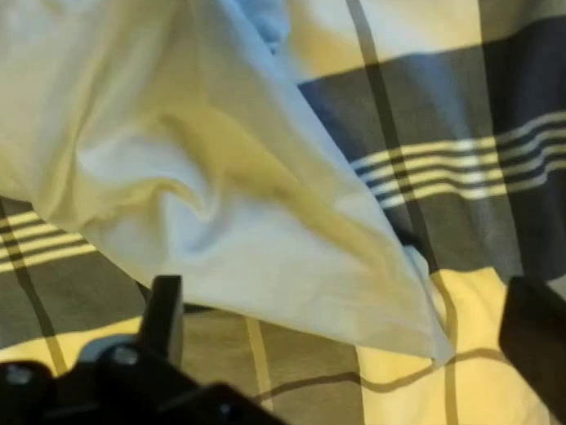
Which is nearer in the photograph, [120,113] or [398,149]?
[120,113]

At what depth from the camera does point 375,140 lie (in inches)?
16.45

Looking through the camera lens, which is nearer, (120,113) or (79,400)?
(79,400)

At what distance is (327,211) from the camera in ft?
1.243

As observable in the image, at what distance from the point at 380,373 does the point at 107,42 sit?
1.008 ft

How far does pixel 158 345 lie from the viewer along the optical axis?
12.2cm

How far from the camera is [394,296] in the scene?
16.11 inches

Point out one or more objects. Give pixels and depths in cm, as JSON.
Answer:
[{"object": "pillowcase", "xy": [157, 104], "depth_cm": 34.4}]

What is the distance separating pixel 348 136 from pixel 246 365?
186mm

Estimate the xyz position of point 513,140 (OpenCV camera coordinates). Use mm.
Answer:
(149, -46, 409)

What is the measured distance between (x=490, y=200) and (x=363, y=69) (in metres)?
0.122

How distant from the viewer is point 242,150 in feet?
1.207

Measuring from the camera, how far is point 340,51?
396mm

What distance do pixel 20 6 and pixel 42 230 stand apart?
0.166 metres

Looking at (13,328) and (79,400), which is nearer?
(79,400)

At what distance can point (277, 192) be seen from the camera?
38.6cm

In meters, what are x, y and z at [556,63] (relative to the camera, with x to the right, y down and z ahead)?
(0.170, -0.093, 0.397)

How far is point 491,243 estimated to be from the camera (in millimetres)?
416
